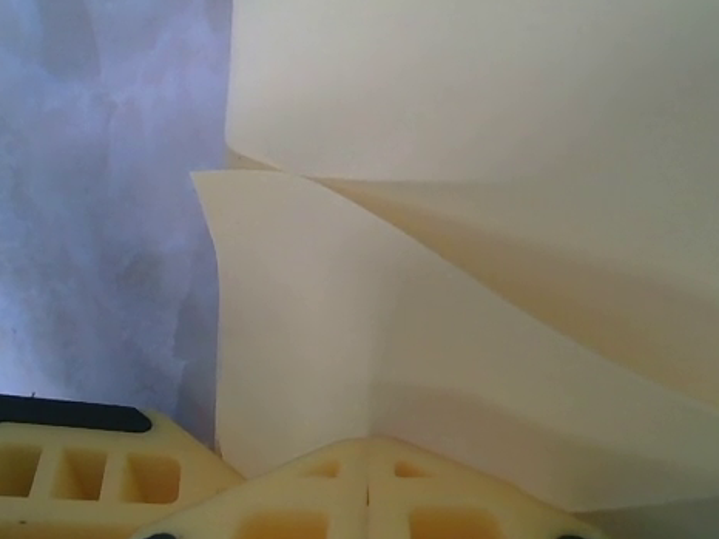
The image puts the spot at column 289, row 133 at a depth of 87mm.
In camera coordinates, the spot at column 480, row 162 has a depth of 69mm.
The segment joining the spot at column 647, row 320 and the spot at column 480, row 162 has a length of 25mm.
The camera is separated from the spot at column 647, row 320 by 63mm.
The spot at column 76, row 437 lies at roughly 107mm from the camera.
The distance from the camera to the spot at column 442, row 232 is 75mm.
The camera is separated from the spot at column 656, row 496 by 67mm.
